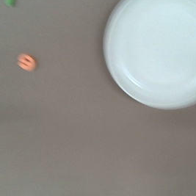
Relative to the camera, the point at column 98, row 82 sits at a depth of 20 inches.
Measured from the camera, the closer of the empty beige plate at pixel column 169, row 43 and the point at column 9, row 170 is the empty beige plate at pixel column 169, row 43.
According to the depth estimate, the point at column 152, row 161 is 21 inches from the camera.
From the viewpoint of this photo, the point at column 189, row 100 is 18 inches away.
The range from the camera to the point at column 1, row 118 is 22 inches.
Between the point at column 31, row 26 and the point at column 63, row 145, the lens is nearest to the point at column 31, row 26.
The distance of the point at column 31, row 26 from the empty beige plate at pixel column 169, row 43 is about 9 inches.
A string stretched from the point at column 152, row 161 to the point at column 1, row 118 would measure 12 inches.
